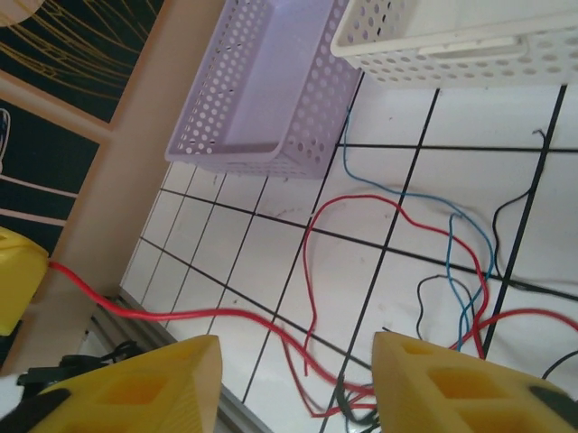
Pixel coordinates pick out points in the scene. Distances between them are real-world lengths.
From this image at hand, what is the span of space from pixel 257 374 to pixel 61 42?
64.1cm

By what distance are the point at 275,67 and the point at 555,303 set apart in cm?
46.9

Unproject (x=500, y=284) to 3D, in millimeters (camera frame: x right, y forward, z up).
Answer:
(149, 249, -45)

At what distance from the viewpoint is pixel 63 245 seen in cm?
66.0

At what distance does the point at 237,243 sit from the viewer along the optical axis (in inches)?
18.48

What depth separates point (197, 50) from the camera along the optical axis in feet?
2.531

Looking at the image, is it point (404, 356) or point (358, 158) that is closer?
point (404, 356)

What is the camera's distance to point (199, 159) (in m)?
0.454

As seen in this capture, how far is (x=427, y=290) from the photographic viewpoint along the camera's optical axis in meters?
0.282

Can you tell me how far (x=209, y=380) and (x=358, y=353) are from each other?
252mm

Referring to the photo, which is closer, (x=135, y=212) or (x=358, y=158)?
(x=358, y=158)

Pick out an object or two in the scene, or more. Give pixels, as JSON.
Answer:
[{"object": "taut red cable", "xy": [206, 313]}]

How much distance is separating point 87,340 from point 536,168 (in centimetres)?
77.2

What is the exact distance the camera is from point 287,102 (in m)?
0.492

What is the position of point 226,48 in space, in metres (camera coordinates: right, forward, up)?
(-0.098, 0.555, 0.270)

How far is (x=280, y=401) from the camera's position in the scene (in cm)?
34.3

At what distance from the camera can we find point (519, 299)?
0.239 m

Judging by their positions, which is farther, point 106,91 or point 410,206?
point 106,91
